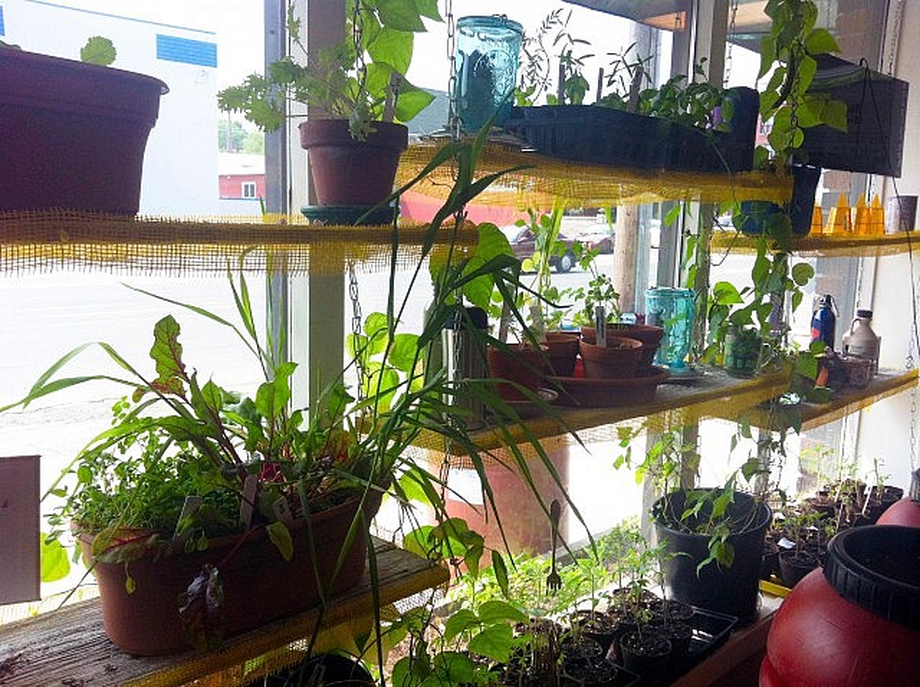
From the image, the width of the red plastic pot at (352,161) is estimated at 0.15 m.
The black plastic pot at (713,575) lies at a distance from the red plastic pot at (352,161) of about 1.38 m.
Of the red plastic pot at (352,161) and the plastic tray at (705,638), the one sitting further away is the plastic tray.
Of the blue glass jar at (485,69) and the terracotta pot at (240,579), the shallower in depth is the terracotta pot.
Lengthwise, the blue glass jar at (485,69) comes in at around 0.20 m.
